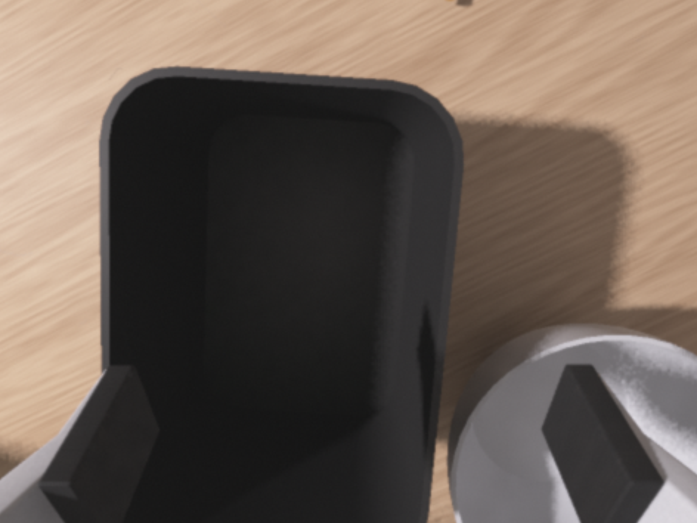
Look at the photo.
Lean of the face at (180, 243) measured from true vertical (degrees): 0
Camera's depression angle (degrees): 78
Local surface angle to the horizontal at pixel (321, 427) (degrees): 90
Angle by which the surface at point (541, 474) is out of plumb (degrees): 88
